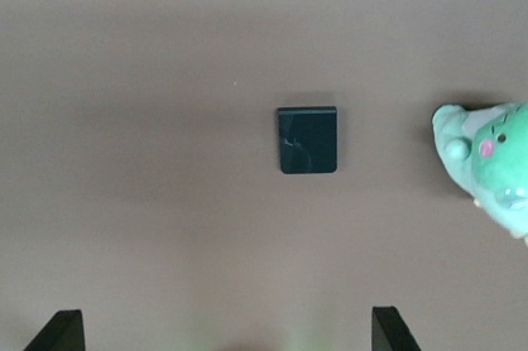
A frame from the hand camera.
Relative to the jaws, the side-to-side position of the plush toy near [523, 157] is 24 cm to the right.
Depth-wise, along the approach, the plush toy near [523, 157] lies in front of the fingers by 26 cm.
